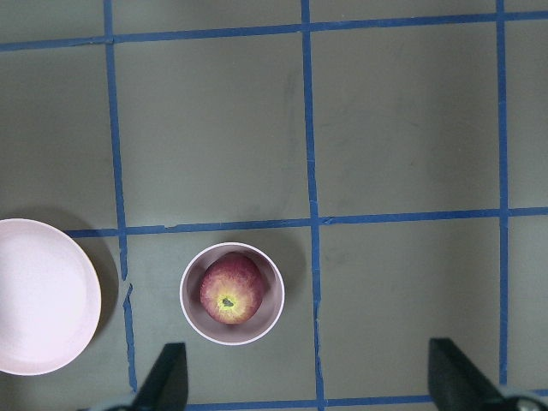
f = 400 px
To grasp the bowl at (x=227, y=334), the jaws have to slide left.
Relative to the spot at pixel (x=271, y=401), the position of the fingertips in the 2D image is higher.
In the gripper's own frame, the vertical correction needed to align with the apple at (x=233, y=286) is 58 millimetres down.
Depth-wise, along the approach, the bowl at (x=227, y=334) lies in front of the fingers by 298 millimetres.
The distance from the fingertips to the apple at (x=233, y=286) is 284 millimetres.
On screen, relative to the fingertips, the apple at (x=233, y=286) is higher.
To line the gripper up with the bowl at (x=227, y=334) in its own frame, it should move 72 millimetres left and 125 millimetres down.
